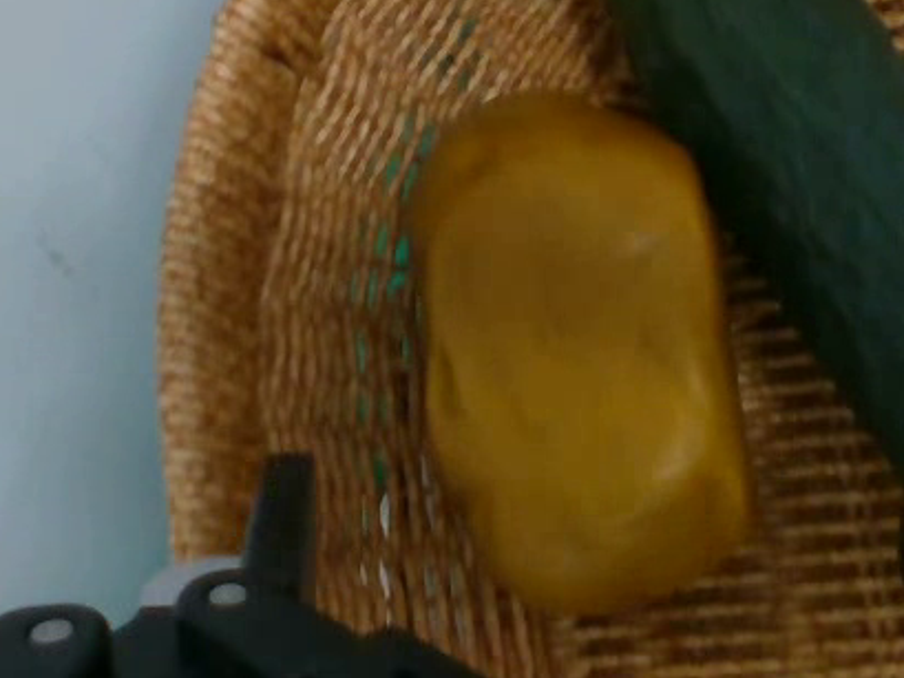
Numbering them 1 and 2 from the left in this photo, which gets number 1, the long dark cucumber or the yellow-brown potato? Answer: the yellow-brown potato
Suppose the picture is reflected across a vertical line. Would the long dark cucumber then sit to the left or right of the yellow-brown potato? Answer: left
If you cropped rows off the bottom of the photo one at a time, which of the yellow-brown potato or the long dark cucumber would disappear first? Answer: the yellow-brown potato
